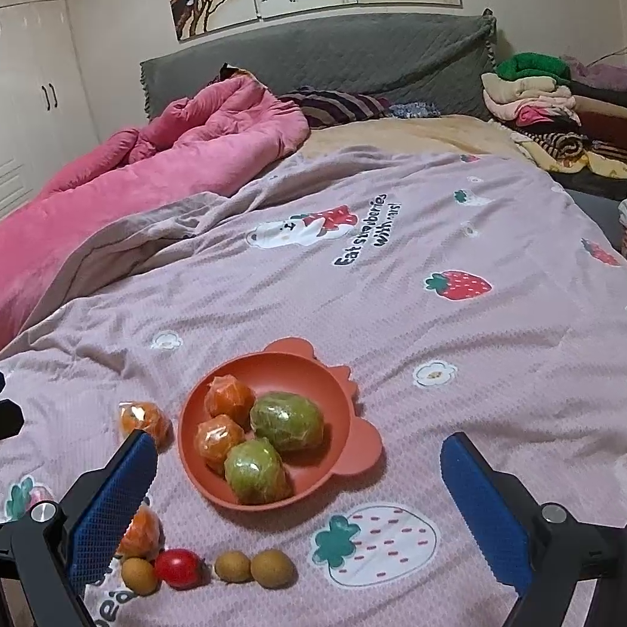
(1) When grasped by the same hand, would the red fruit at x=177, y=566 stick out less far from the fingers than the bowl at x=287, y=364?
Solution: yes
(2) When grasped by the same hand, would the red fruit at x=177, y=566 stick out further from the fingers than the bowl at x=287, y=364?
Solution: no
